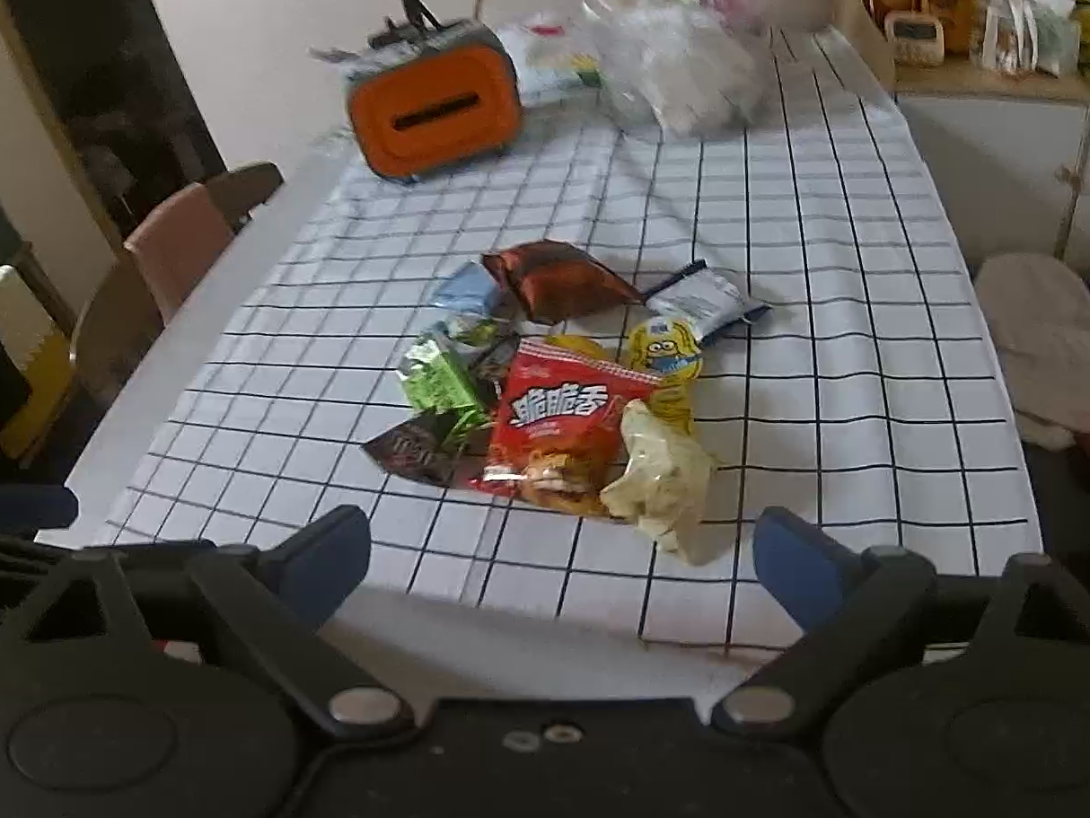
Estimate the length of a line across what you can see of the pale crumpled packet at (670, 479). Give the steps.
True size ≈ 5.9 cm
Opposite edges: (636, 529), (698, 440)
Size in pixels = √((698 - 636)² + (529 - 440)²) = 108 px
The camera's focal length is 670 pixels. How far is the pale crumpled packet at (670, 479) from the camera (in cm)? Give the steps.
Depth = focal length × true size / size in pixels = 670 × 5.9 / 108 = 36.6 cm
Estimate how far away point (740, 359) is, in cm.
46.1
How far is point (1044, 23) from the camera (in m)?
0.603
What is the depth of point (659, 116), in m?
0.695
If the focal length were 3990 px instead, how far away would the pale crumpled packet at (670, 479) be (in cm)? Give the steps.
Depth = focal length × true size / size in pixels = 3990 × 5.9 / 108 = 218.0 cm
